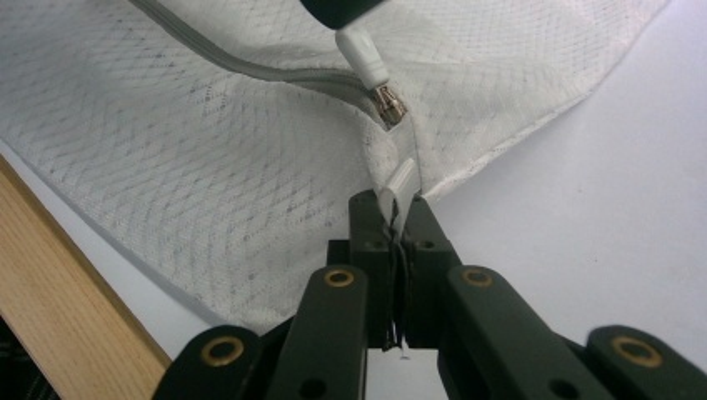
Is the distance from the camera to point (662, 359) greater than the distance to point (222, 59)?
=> No.
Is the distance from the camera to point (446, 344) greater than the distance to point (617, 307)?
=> No.
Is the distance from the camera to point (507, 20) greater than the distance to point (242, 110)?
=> Yes.
